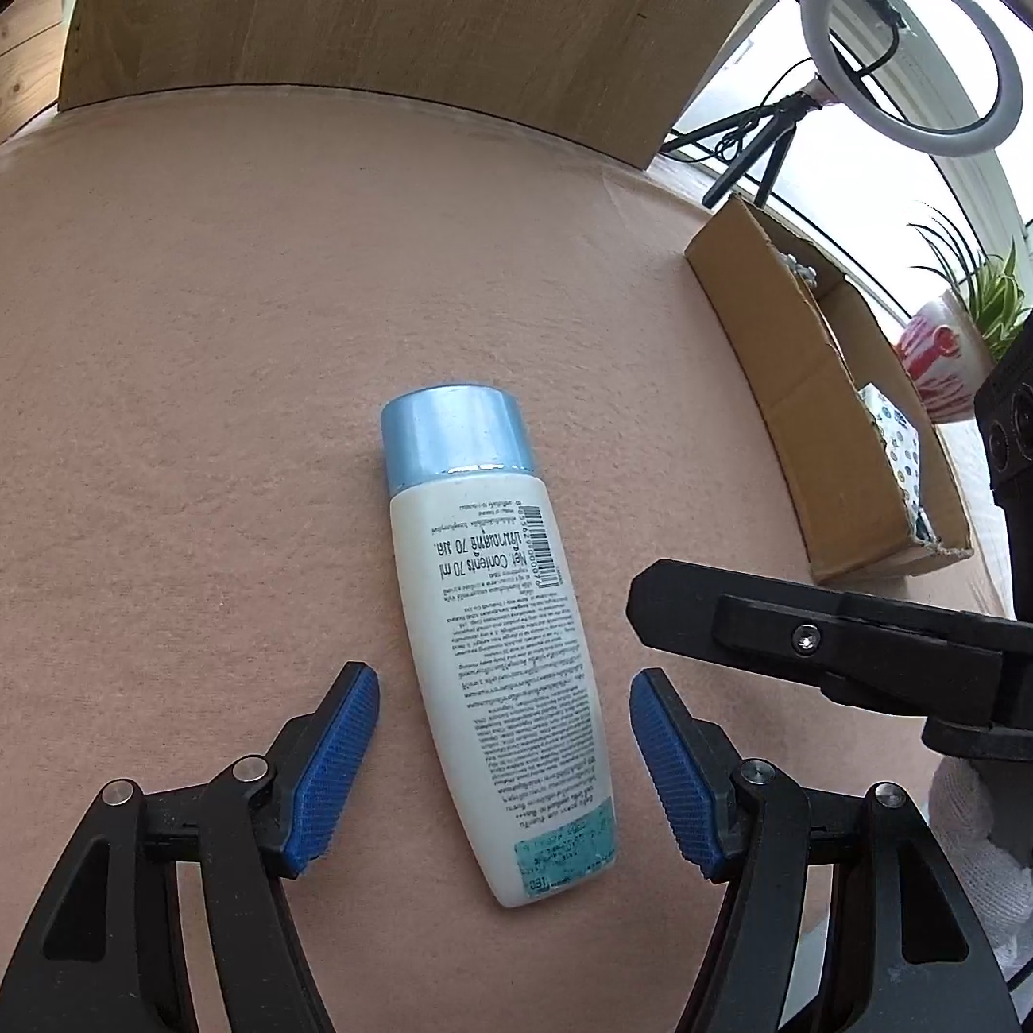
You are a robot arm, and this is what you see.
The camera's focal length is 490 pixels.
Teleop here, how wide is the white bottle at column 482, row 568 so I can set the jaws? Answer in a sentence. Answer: Width-wise, the white bottle at column 482, row 568 comes in at 4.4 centimeters.
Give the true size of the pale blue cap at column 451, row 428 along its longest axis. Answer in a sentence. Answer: Along its longest axis, the pale blue cap at column 451, row 428 measures 4.0 centimeters.
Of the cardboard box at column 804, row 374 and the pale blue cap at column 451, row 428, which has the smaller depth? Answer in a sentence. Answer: When the cardboard box at column 804, row 374 and the pale blue cap at column 451, row 428 are compared by distance to the camera, the closer is the pale blue cap.
